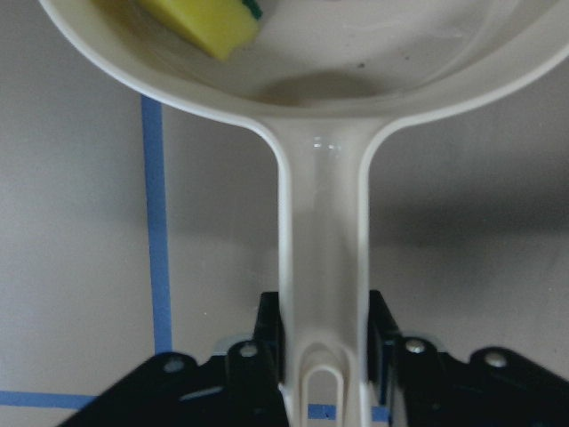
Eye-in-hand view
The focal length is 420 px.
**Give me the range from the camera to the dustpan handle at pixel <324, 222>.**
Estimated at 14.3 cm.

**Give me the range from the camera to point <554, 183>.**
Estimated at 20.9 cm.

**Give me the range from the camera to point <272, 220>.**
Estimated at 21.4 cm.

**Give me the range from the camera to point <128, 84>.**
Estimated at 14.4 cm.

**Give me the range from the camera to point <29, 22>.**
Estimated at 19.4 cm.

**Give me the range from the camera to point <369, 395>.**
Estimated at 13.5 cm.

